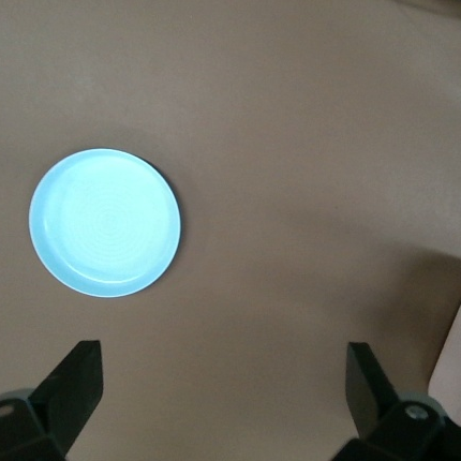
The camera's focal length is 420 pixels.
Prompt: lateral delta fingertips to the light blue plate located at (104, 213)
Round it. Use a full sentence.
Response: The left/right gap between the gripper fingers and the light blue plate located at (104, 213) measures 7 inches to the left.

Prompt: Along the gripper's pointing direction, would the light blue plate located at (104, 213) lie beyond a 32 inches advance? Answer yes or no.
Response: No

